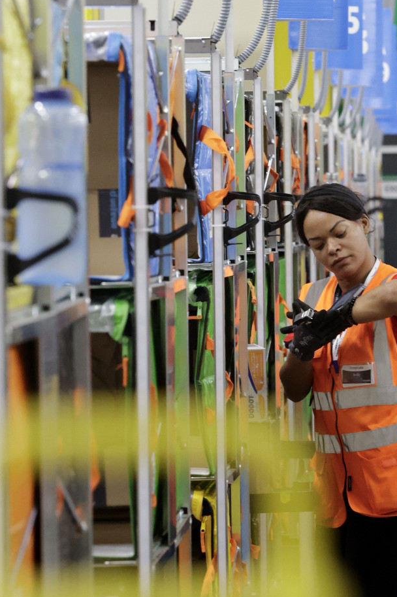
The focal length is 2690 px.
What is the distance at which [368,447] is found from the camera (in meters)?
8.38

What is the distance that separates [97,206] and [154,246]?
1.17 ft

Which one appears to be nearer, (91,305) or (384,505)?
(91,305)

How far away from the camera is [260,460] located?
32.0ft

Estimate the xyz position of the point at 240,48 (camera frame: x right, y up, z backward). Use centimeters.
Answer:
(55, 326, -3508)

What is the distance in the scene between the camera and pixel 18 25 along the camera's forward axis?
4289mm

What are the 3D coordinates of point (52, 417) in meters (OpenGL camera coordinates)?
(-0.25, -0.20, -4.61)

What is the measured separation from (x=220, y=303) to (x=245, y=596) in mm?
1743

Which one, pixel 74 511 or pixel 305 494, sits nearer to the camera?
pixel 74 511

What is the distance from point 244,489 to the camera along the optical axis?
9202mm

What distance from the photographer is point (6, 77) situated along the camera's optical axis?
408 centimetres

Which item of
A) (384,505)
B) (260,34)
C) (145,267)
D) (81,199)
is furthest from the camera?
(260,34)

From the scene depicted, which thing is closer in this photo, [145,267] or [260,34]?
[145,267]

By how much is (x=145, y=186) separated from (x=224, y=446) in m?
1.97

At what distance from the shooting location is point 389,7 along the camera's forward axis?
27502mm

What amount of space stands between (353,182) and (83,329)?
17269mm

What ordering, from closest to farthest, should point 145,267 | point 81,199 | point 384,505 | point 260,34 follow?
point 81,199 < point 145,267 < point 384,505 < point 260,34

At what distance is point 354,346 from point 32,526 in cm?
407

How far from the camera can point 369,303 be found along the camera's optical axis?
8202mm

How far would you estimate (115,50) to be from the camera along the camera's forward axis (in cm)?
598

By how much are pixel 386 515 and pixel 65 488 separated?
363 cm

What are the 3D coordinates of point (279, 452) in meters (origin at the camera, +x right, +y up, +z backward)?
(0.31, -0.59, -10.30)

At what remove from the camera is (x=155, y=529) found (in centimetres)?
656
